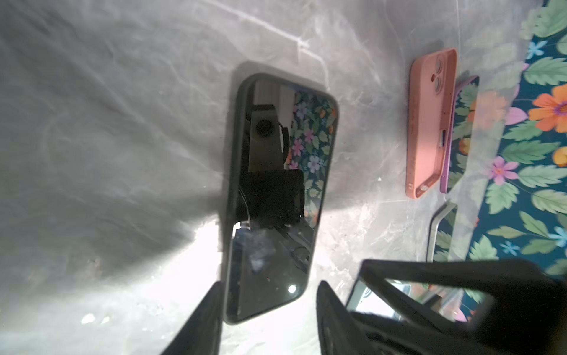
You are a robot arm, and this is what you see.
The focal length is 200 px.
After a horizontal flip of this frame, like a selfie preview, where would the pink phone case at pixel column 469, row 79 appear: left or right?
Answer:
left
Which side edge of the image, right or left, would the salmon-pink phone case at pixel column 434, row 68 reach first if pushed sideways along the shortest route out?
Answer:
right
